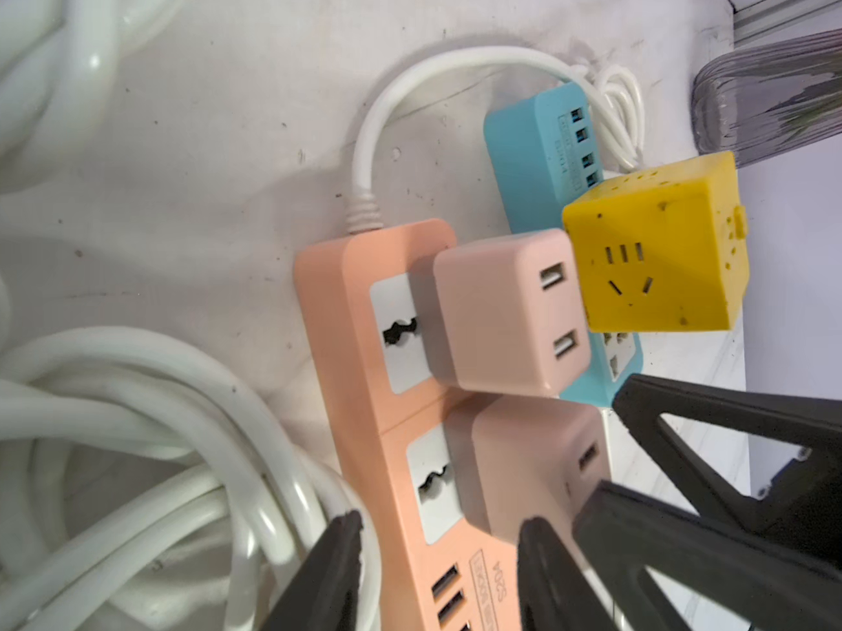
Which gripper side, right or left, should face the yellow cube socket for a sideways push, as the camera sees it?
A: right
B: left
A: right
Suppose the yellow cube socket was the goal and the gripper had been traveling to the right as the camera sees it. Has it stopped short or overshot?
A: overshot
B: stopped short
B: stopped short
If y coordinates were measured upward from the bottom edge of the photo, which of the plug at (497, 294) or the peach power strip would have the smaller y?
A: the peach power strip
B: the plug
A: the peach power strip
